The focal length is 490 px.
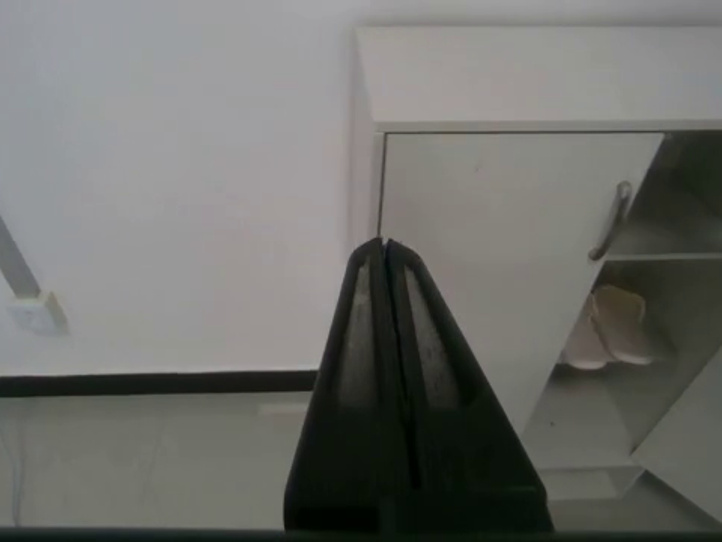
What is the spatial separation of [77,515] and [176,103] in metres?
0.80

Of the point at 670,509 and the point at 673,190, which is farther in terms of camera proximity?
the point at 670,509

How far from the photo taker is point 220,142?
28.19 inches

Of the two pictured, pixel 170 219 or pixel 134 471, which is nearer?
pixel 170 219

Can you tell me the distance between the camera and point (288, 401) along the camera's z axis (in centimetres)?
108.9

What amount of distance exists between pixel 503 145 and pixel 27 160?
680mm

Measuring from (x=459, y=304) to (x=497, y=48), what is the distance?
29.1cm

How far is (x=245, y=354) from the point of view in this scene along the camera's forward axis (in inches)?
40.39

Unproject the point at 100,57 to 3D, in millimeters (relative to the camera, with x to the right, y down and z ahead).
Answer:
(-340, -277, 631)

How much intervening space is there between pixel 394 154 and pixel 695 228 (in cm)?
50.8

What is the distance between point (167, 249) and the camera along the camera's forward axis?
0.83 metres

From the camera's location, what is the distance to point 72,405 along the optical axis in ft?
3.49

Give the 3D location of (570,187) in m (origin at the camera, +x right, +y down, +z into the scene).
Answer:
(0.195, -0.078, 0.468)

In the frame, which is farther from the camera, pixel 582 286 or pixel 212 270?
pixel 212 270

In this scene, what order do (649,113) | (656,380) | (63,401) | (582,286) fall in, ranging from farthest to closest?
(63,401) → (656,380) → (582,286) → (649,113)

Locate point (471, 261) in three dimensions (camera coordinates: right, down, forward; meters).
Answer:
(0.114, -0.010, 0.516)

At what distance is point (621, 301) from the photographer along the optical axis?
2.785 feet

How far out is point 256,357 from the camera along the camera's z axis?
103.6 centimetres

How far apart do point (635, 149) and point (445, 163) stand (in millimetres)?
174

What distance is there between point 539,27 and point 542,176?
0.968ft

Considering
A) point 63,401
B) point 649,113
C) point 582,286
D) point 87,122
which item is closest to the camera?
point 649,113

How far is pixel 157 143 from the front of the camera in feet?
2.33

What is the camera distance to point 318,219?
812mm
